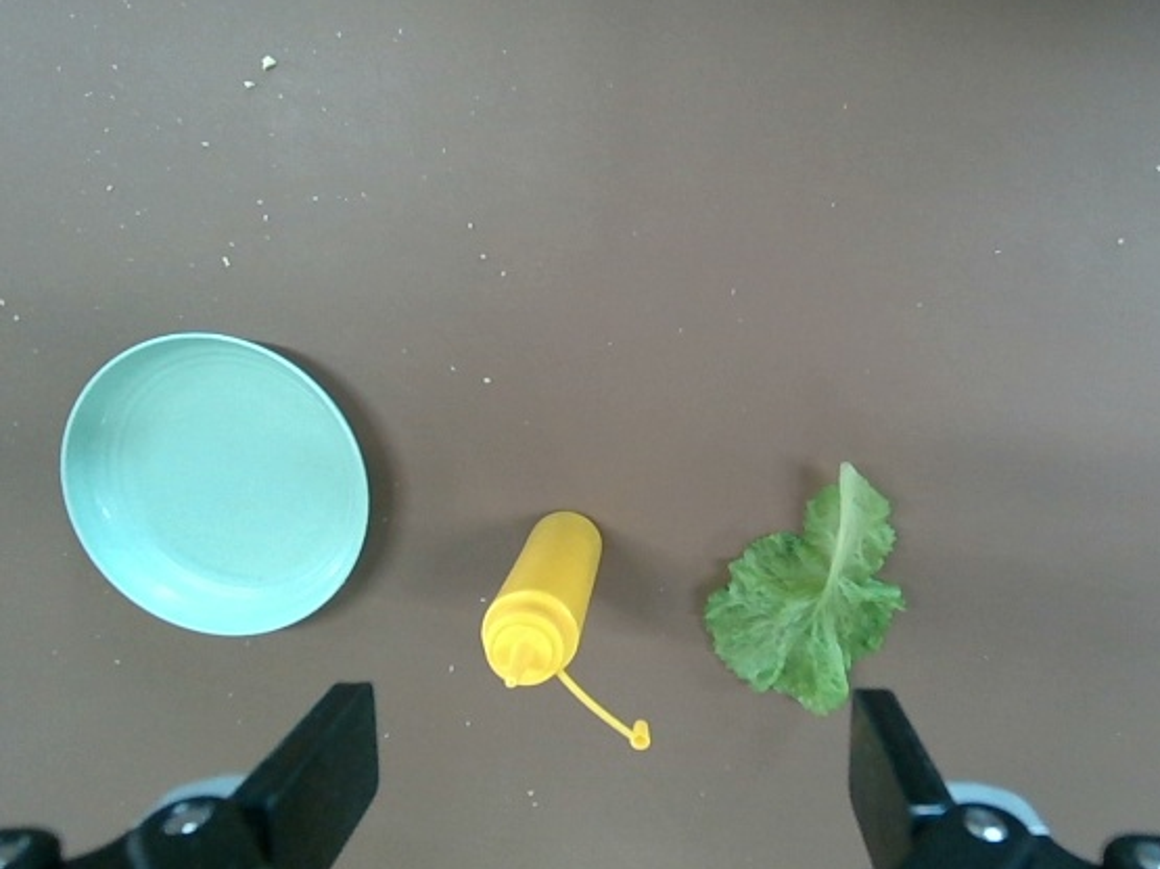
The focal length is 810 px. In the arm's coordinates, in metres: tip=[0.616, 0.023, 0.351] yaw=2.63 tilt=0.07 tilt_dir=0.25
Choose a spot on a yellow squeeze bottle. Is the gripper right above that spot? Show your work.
Yellow squeeze bottle: pixel (536, 617)
Going straight down, the gripper lands at: (678, 418)
Error right in the picture ≈ -0.063 m
Error up in the picture ≈ -0.070 m
Picture right, in the arm's axes = (cos(yaw), sin(yaw)) = (cos(2.63), sin(2.63)) = (-0.872, 0.490)
Picture up, in the arm's axes = (-sin(yaw), cos(yaw)) = (-0.490, -0.872)
Move = error right × picture right + error up × picture up = -0.063 × (-0.872, 0.490) + (-0.070) × (-0.490, -0.872) = (0.089, 0.030) m
New position = tip + move = (0.616, 0.023) + (0.089, 0.030) = (0.705, 0.053) m
Distance to move = √(0.089² + 0.030²) = 0.094 m
Lined up (within 0.02 m)? 0.094 ≥ 0.02, so no
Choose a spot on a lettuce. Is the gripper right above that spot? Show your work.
Lettuce: pixel (805, 606)
Going straight down, the gripper lands at: (678, 418)
Error right in the picture ≈ 0.079 m
Error up in the picture ≈ -0.118 m
Picture right, in the arm's axes = (cos(yaw), sin(yaw)) = (cos(2.63), sin(2.63)) = (-0.872, 0.490)
Picture up, in the arm's axes = (-sin(yaw), cos(yaw)) = (-0.490, -0.872)
Move = error right × picture right + error up × picture up = 0.079 × (-0.872, 0.490) + (-0.118) × (-0.490, -0.872) = (-0.011, 0.142) m
New position = tip + move = (0.616, 0.023) + (-0.011, 0.142) = (0.605, 0.165) m
Distance to move = √((-0.011)² + 0.142²) = 0.142 m
Lined up (within 0.02 m)? 0.142 ≥ 0.02, so no
